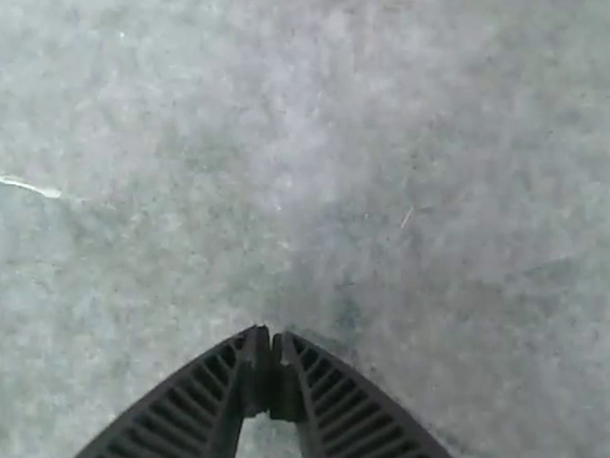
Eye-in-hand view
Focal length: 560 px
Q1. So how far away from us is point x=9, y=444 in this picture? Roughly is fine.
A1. About 135 millimetres

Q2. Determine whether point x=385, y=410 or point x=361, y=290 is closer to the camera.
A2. Point x=385, y=410

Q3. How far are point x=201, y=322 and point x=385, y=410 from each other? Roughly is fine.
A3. About 55 millimetres

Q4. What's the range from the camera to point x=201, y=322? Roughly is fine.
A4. About 136 millimetres

